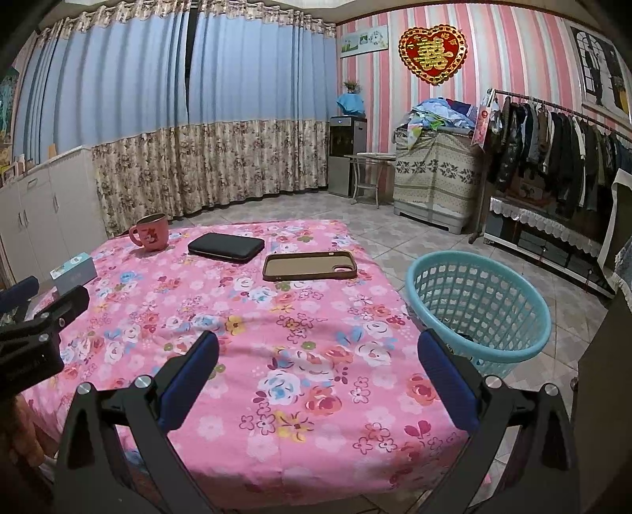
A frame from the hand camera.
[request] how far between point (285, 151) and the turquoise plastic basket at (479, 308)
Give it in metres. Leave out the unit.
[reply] 2.809
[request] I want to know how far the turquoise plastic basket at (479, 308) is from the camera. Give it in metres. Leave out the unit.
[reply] 0.396
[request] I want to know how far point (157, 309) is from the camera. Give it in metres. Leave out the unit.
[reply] 0.288
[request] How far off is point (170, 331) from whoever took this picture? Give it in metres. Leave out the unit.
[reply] 0.249
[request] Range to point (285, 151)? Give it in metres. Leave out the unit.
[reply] 2.729
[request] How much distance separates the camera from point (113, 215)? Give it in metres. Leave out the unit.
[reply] 1.666
